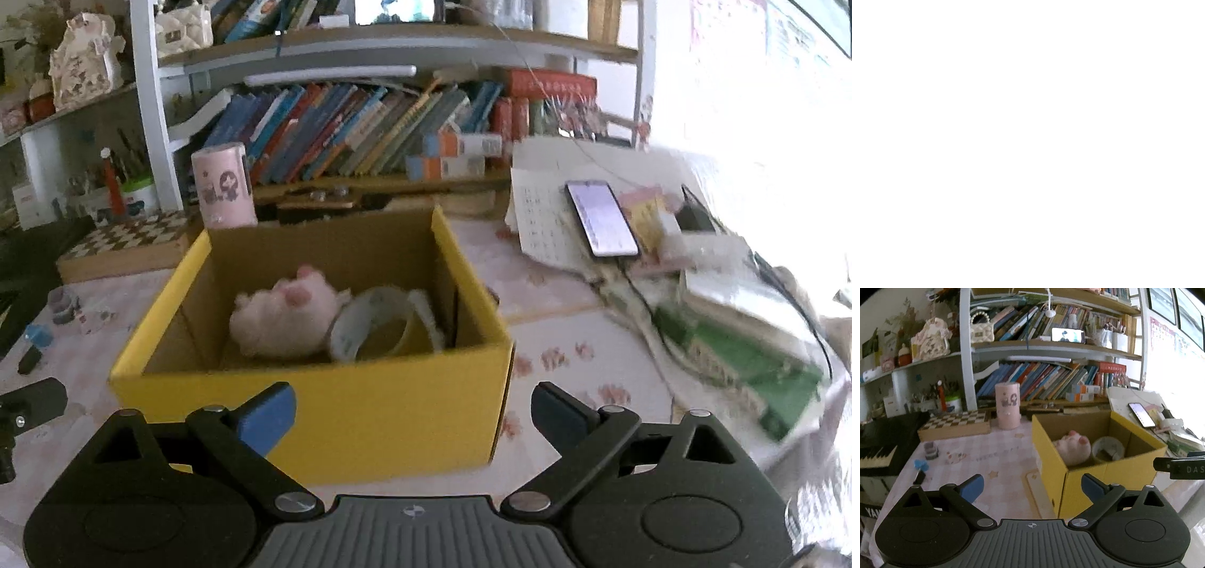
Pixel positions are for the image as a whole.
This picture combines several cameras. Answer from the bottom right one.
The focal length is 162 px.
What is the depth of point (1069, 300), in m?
0.576
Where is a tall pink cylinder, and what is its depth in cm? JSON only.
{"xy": [1007, 405], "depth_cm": 54.1}
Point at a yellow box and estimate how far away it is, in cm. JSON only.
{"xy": [1074, 489], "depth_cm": 21.7}
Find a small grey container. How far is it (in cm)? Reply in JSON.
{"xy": [931, 449], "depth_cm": 40.5}
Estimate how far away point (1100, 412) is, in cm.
41.6
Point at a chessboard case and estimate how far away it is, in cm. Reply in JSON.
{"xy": [955, 422], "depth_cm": 53.7}
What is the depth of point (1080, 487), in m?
0.218
